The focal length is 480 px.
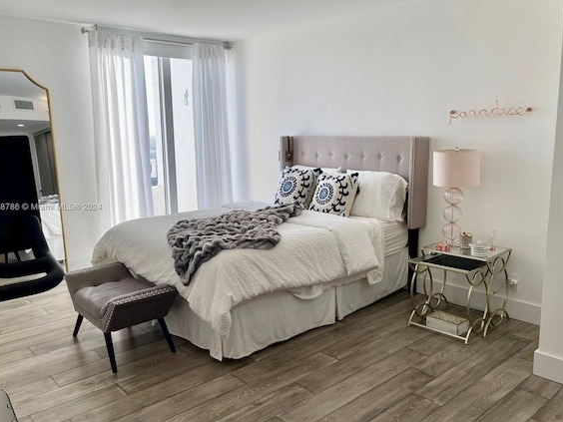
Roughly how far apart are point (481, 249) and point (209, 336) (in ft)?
6.31

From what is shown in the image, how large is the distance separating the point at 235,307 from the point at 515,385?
1.64m

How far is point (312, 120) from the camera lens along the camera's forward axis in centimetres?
490

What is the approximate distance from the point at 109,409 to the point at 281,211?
1.86 metres

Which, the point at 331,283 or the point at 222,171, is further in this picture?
the point at 222,171

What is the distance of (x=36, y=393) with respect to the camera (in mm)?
2693

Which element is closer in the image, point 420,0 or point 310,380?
point 310,380

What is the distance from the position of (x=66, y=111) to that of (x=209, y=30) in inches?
65.0

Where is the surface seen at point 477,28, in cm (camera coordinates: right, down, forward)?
(145, -135, 350)

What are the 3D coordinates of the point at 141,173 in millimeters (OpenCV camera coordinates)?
(-1485, -402, 5114)

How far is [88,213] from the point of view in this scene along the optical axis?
16.3 ft

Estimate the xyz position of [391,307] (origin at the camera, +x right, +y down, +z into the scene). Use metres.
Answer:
(0.88, 0.77, 3.79)

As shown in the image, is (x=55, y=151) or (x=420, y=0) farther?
(x=55, y=151)

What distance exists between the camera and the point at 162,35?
17.0ft

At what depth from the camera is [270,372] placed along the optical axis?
283 cm

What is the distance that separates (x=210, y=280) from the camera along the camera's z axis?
111 inches

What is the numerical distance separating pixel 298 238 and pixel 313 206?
903mm

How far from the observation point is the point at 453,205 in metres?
3.65

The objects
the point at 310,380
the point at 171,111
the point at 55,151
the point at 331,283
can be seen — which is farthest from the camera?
the point at 171,111

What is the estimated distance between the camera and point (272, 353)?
10.1 feet

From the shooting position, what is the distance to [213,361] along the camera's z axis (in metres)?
2.99

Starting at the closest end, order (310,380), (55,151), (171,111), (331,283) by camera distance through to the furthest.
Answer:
(310,380)
(331,283)
(55,151)
(171,111)

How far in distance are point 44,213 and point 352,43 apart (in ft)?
10.3
